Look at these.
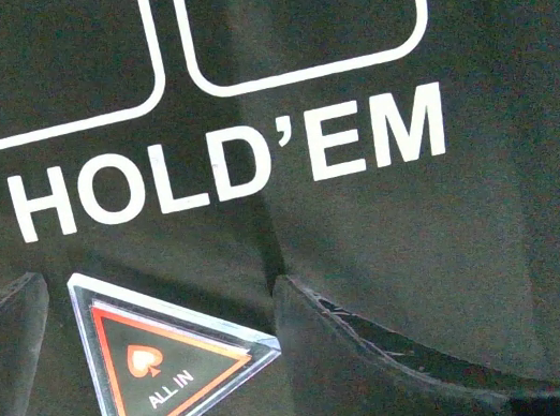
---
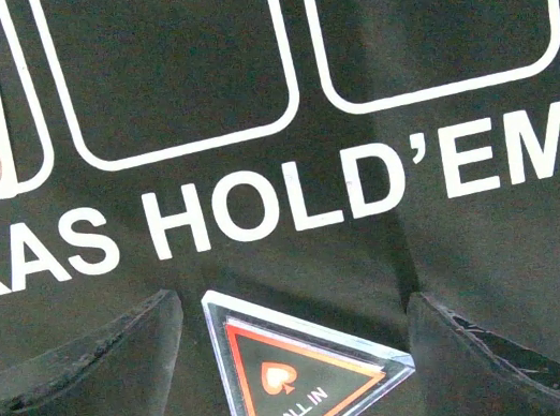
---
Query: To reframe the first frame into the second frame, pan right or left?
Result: Left.
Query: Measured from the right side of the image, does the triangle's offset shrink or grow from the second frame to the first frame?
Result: Grow.
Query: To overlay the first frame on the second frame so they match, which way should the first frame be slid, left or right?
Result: Right.
